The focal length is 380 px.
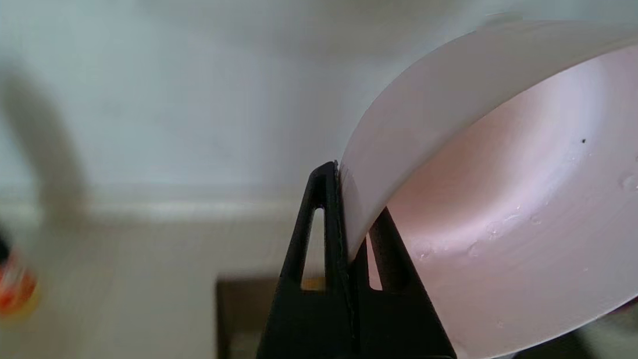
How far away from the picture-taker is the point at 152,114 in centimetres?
42.5

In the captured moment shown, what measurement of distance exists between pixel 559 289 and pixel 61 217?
564mm

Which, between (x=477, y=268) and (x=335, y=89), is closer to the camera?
(x=477, y=268)

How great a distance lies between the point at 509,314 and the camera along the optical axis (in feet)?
0.511

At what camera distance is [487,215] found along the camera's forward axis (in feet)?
0.562

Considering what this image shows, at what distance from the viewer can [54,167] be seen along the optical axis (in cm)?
44.7

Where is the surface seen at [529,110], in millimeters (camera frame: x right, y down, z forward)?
(81, -26, 150)

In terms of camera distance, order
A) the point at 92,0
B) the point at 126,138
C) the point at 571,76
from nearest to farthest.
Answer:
the point at 571,76, the point at 92,0, the point at 126,138

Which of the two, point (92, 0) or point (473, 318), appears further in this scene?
point (92, 0)

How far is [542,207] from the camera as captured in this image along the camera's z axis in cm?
16.4

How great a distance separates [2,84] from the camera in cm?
36.9

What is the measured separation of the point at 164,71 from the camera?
1.296 ft

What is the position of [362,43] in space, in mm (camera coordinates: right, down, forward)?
(46, -147, 418)

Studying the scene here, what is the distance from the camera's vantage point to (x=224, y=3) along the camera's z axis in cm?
36.2

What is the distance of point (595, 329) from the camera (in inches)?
22.35

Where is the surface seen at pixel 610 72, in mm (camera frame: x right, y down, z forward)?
(96, -35, 130)

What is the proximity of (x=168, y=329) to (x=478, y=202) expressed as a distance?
0.400 m

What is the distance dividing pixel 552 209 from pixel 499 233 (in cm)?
2.3

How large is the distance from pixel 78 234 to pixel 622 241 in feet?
1.863

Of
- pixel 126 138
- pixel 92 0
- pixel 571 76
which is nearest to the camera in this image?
pixel 571 76

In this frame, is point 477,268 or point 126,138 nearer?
point 477,268

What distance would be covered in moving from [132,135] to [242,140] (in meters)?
0.129
